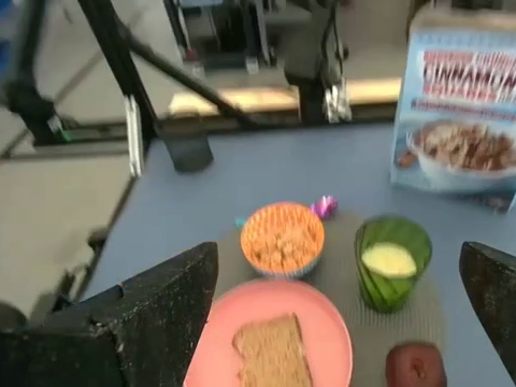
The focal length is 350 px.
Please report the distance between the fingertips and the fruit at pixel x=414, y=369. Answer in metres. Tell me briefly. Measured at the fingertips, my distance to the fruit at pixel x=414, y=369 is 0.298 metres.
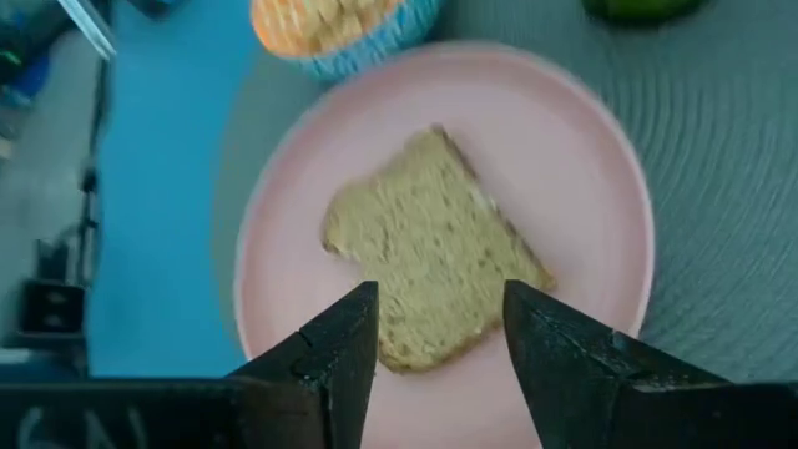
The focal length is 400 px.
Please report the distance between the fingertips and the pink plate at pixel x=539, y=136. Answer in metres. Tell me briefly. Measured at the fingertips, my distance to the pink plate at pixel x=539, y=136 is 0.111 metres.
